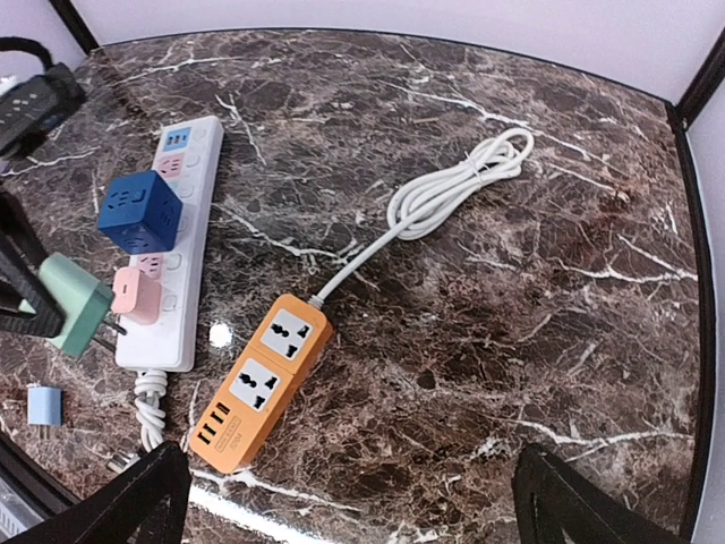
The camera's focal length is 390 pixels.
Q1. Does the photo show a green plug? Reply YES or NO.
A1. YES

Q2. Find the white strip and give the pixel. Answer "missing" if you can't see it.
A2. (176, 249)

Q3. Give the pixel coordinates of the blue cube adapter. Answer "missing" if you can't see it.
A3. (138, 211)

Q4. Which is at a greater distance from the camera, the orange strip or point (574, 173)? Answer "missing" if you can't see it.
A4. Point (574, 173)

